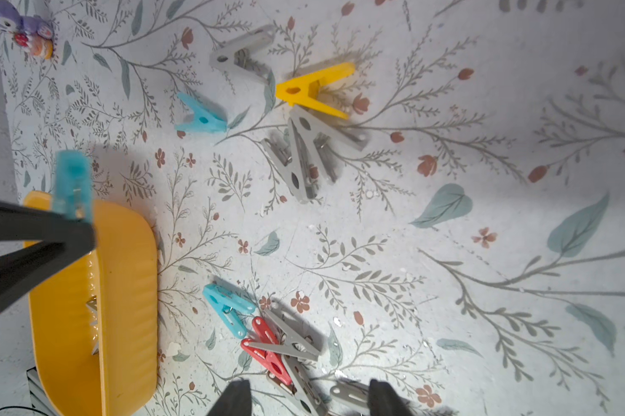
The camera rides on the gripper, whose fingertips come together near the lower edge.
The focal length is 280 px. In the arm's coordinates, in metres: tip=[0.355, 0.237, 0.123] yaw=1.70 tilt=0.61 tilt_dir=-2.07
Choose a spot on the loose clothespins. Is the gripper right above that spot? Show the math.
Loose clothespins: at (292, 340)
Going straight down, the gripper lands at: (390, 303)
Error right in the picture ≈ -0.069 m
Error up in the picture ≈ -0.036 m
Picture right, in the arm's axes = (cos(yaw), sin(yaw)) = (cos(1.70), sin(1.70)) = (-0.129, 0.992)
Picture up, in the arm's axes = (-sin(yaw), cos(yaw)) = (-0.992, -0.129)
Move = error right * picture right + error up * picture up = -0.069 * (-0.129, 0.992) + (-0.036) * (-0.992, -0.129) = (0.045, -0.064) m
Goal = tip + move = (0.355, 0.237) + (0.045, -0.064) = (0.400, 0.173) m
Distance to move = sqrt(0.045^2 + (-0.064)^2) = 0.078 m
Lined up (within 0.02 m)? 0.078 >= 0.02, so no
